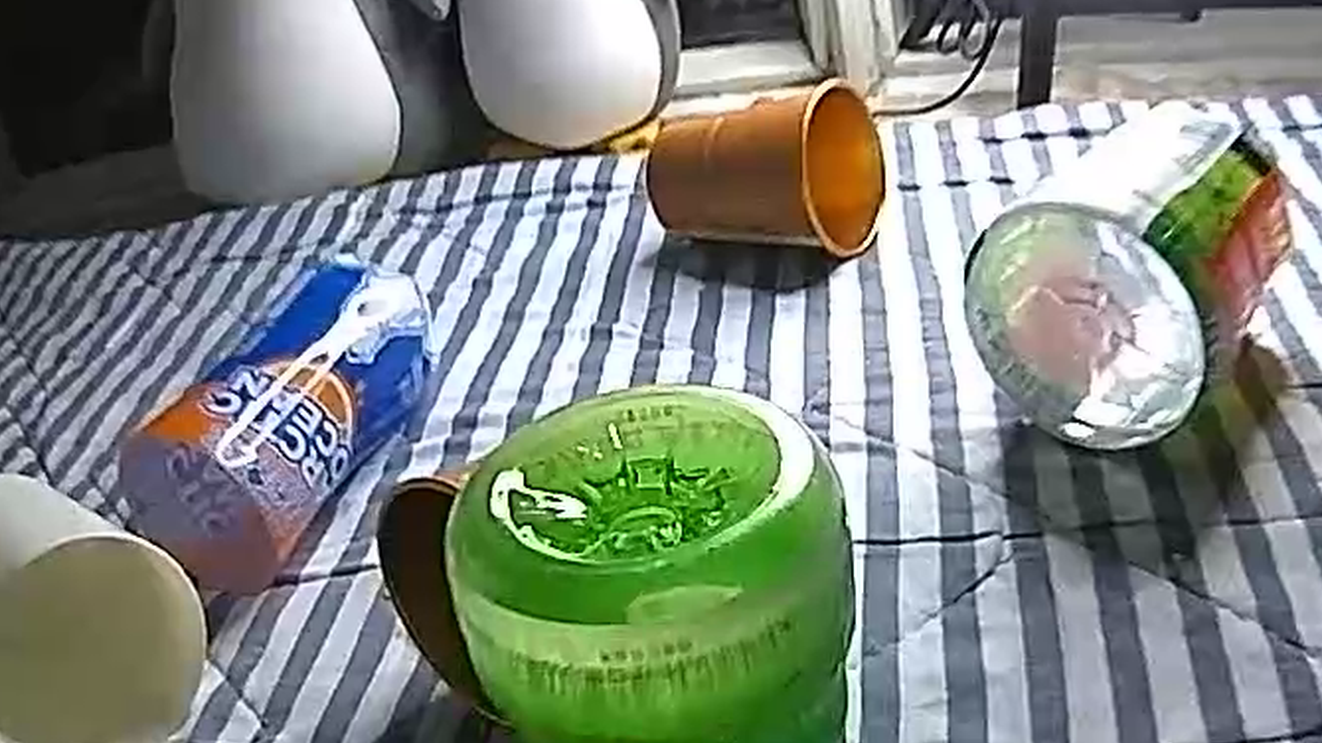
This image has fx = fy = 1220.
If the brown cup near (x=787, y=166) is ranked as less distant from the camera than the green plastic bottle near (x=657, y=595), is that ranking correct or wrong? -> Wrong
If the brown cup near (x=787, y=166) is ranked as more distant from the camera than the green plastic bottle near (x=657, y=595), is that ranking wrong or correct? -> Correct
